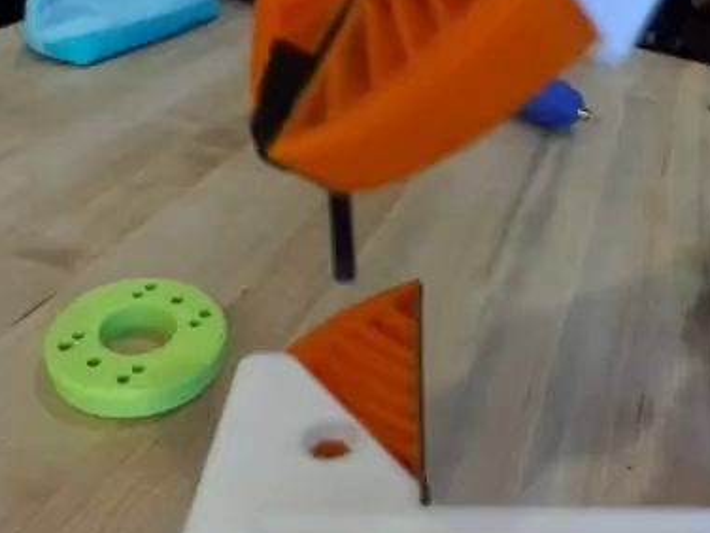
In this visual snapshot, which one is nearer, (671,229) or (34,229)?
(34,229)

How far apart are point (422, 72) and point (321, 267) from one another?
0.347m

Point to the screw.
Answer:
(344,239)

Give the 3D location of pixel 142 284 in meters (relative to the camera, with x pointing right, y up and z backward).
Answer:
(-0.117, -0.010, -0.395)

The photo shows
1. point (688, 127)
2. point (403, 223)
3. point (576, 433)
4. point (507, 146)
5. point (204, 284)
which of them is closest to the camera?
point (576, 433)

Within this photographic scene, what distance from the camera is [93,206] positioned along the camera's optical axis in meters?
0.483

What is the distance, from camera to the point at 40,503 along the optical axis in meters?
0.307

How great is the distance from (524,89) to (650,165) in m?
0.558

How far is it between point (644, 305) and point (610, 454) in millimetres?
138

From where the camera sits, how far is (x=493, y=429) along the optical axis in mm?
355

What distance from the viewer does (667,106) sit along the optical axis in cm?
72.6

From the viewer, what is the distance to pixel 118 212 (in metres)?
0.481

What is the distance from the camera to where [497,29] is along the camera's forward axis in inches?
4.03

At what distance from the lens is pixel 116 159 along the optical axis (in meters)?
0.534

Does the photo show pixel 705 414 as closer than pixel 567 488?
No

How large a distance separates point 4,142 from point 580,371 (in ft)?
1.465

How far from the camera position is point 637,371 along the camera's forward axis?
0.398 meters

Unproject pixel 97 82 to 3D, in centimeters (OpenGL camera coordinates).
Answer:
(-22.8, 16.4, -63.6)
